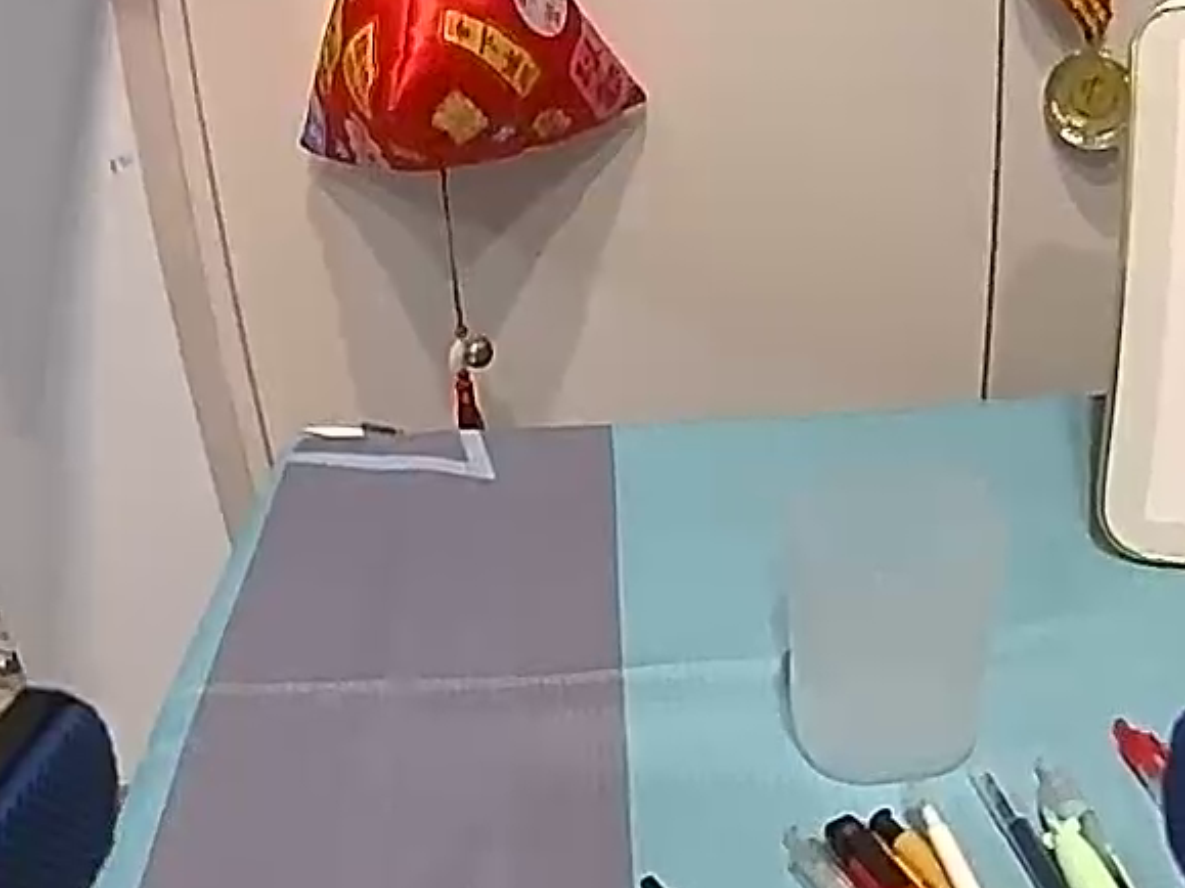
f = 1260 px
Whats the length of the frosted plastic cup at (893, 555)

The maximum extent of the frosted plastic cup at (893, 555) is roughly 4.3 in.

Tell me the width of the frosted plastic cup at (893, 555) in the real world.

To fit around the frosted plastic cup at (893, 555), the fingers should spread 2.6 in.

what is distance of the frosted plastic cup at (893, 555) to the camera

The depth of the frosted plastic cup at (893, 555) is 14.9 in.

